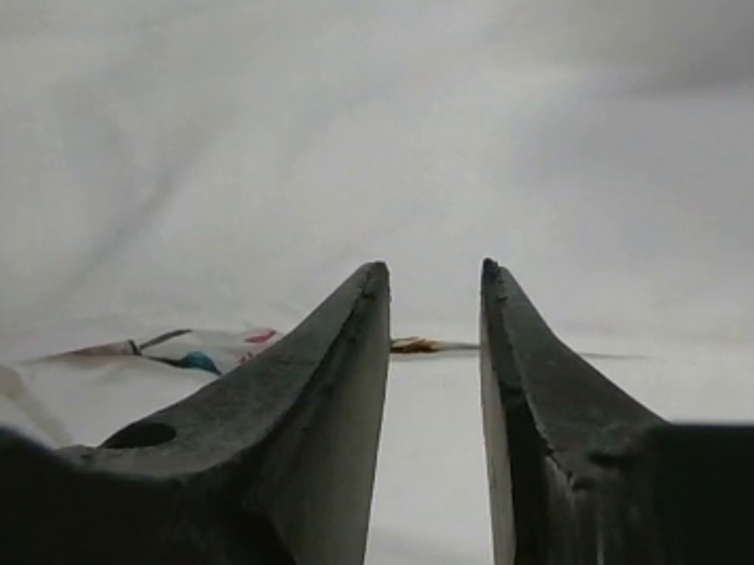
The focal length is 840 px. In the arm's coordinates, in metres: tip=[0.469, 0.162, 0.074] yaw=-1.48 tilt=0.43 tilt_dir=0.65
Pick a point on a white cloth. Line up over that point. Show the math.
White cloth: at (752, 62)
Where the gripper would land: (498, 144)
Gap right in the image ≈ 0.054 m
Gap up in the image ≈ 0.025 m
Image right, in the arm's axes = (cos(yaw), sin(yaw)) = (cos(-1.48), sin(-1.48)) = (0.091, -0.996)
Image up, in the arm's axes = (-sin(yaw), cos(yaw)) = (0.996, 0.091)
Move = gap right × image right + gap up × image up = 0.054 × (0.091, -0.996) + 0.025 × (0.996, 0.091) = (0.030, -0.052) m
New position = tip + move = (0.469, 0.162) + (0.030, -0.052) = (0.499, 0.110) m
Distance to move = √(0.030² + (-0.052)²) = 0.060 m
Lined up before the move (within 0.02 m)? 0.060 ≥ 0.02, so no
